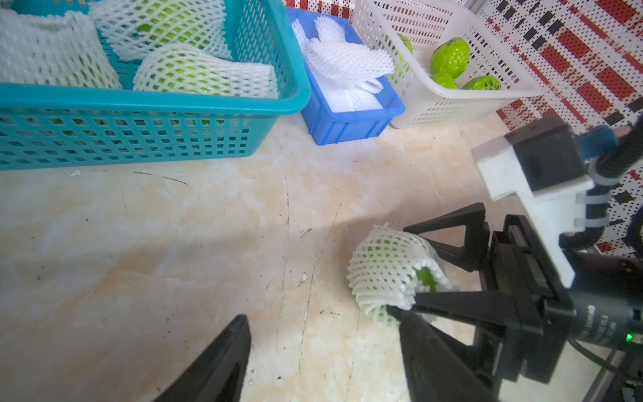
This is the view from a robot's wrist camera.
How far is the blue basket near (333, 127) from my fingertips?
About 231 millimetres.
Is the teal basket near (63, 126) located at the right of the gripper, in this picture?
No.
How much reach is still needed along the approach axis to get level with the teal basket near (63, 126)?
About 85 millimetres.
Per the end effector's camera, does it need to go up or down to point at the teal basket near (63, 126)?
Up.
